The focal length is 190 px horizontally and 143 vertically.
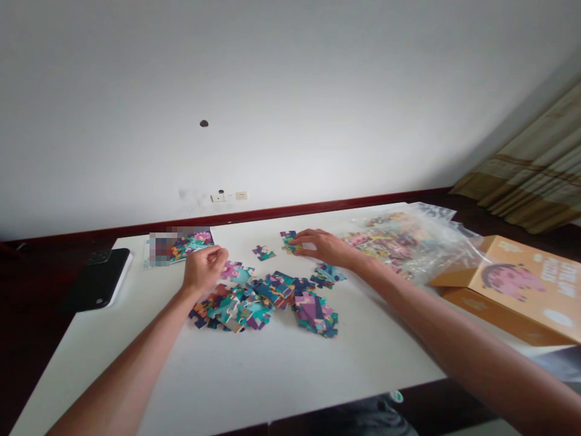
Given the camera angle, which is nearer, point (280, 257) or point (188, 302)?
point (188, 302)

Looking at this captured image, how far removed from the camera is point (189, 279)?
1.045 feet

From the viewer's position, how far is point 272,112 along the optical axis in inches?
46.26

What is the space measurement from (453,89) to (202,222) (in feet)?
6.523

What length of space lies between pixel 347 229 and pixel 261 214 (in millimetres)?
1044

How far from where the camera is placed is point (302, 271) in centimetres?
42.2

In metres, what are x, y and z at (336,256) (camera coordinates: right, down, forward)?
(0.082, 0.098, 0.386)

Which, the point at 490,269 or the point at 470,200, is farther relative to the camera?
the point at 470,200

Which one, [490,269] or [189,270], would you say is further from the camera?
[490,269]

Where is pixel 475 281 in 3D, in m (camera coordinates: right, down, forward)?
(0.304, 0.141, 0.390)

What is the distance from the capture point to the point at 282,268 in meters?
0.423

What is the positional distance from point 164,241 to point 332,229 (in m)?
0.435

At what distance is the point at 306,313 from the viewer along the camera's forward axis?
33.3cm

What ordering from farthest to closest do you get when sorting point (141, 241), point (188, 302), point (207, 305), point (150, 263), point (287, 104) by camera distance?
point (287, 104) → point (141, 241) → point (150, 263) → point (207, 305) → point (188, 302)

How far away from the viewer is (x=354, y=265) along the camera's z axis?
37.3 centimetres

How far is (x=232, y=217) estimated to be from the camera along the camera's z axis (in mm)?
1414

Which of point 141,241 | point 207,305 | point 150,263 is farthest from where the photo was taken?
point 141,241

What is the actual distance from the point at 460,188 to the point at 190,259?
2.507 meters

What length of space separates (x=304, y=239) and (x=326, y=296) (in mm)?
151

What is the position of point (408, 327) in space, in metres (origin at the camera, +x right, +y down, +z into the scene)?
(0.181, 0.230, 0.345)

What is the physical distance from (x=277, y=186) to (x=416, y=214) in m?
1.084

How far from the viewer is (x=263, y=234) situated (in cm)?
51.5

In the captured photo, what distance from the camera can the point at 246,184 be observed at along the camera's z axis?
1.328 metres
